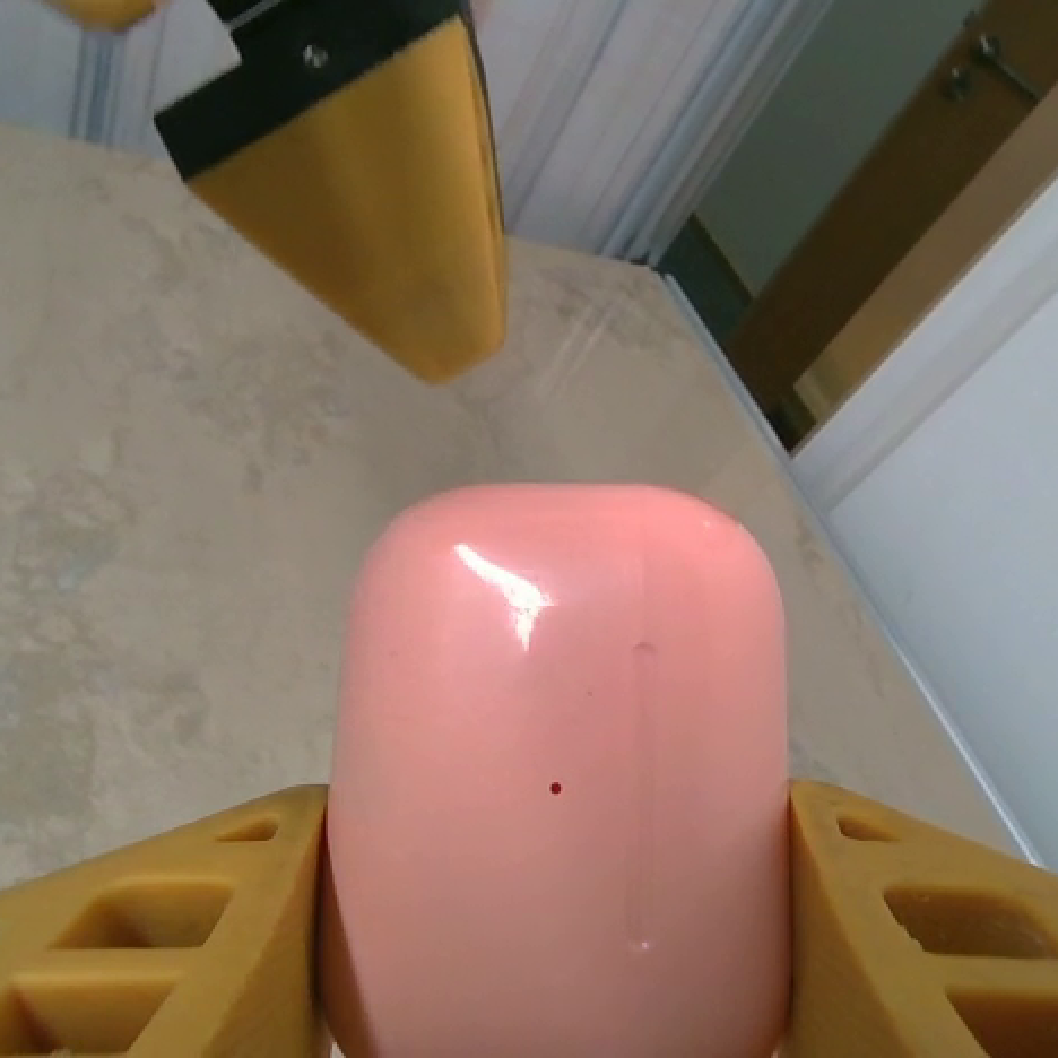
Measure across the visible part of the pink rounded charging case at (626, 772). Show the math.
Physical size ~ 4.3 cm
Endpoints: (333, 772), (785, 772)
Size in pixels = 785 - 333 = 452 px
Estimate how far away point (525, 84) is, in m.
0.71
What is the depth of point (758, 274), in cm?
293.2
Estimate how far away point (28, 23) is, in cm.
55.3
